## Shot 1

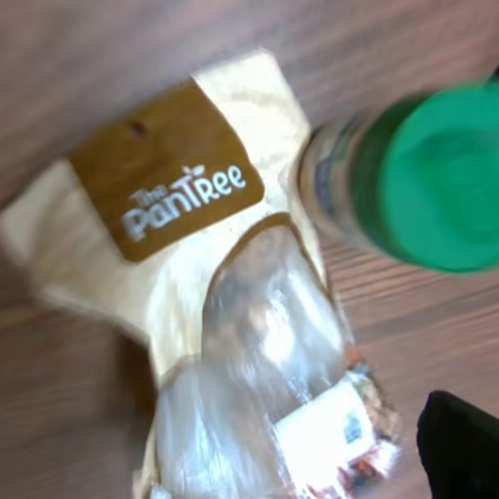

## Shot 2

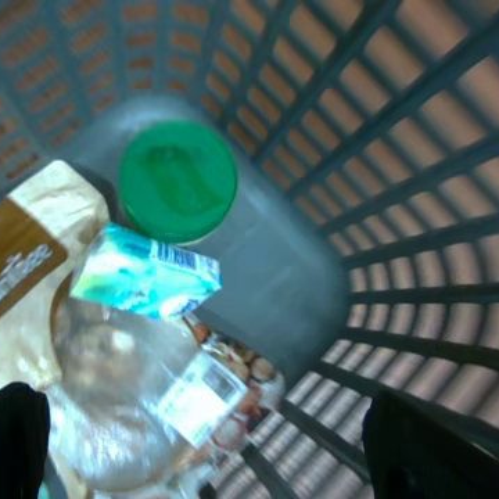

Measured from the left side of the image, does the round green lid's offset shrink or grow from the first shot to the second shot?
shrink
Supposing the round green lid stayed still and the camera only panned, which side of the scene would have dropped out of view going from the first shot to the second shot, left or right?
left
